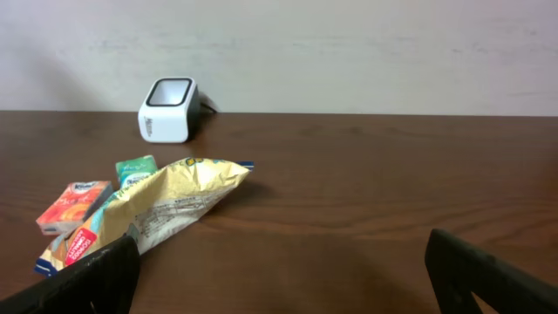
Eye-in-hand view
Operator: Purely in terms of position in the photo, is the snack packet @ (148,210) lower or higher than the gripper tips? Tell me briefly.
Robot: In the photo, the snack packet @ (148,210) appears higher than the gripper tips.
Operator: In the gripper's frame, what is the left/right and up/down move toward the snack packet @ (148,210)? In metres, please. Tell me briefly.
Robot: Move the gripper 0.128 meters left and 0.094 meters down.
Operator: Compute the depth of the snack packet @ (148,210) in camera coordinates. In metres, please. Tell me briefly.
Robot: It's roughly 0.280 meters from the lens.
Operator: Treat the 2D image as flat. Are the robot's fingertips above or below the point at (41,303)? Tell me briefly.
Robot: In the 2D image, the robot's fingertips are above the point at (41,303).
